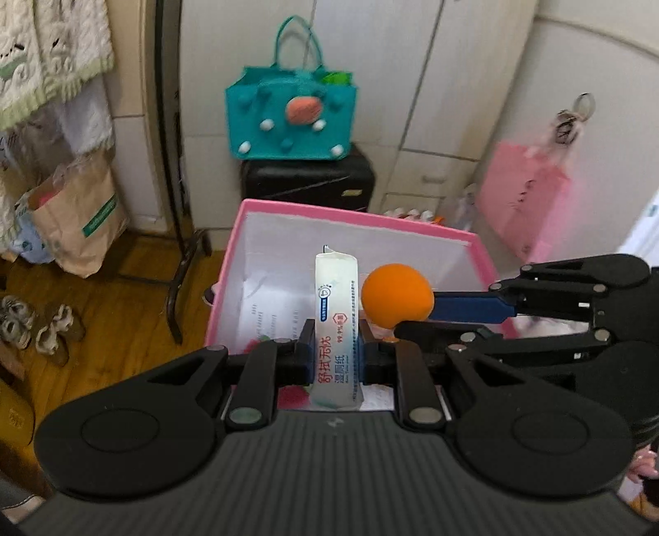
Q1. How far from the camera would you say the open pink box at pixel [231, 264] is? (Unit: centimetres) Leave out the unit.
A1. 19

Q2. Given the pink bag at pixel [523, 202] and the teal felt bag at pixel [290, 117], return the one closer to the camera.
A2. teal felt bag

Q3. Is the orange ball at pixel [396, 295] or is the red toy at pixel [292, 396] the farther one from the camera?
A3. red toy

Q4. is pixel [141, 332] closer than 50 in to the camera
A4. Yes.

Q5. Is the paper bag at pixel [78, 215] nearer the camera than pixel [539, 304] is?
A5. No.

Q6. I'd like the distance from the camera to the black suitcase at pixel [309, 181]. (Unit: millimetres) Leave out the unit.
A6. 750

